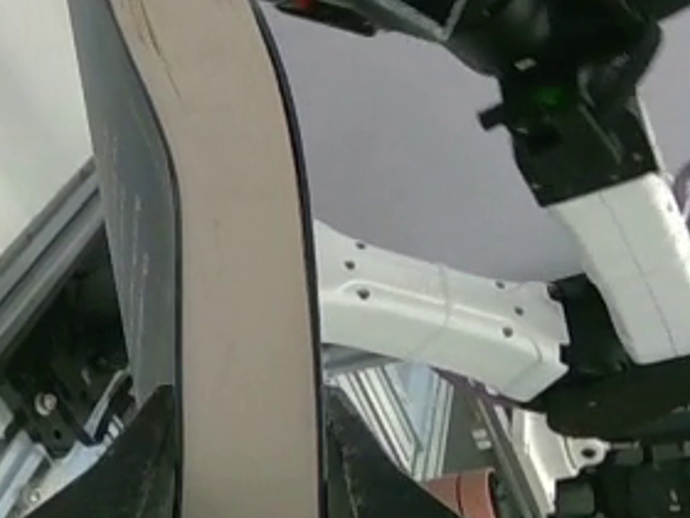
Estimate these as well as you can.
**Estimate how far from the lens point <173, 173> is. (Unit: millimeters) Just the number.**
132

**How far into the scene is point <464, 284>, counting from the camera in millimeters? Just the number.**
603

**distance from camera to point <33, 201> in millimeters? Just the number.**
603

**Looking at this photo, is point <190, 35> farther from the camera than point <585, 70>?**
no

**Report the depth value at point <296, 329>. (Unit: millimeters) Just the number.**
126

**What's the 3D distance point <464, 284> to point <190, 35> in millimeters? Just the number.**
476

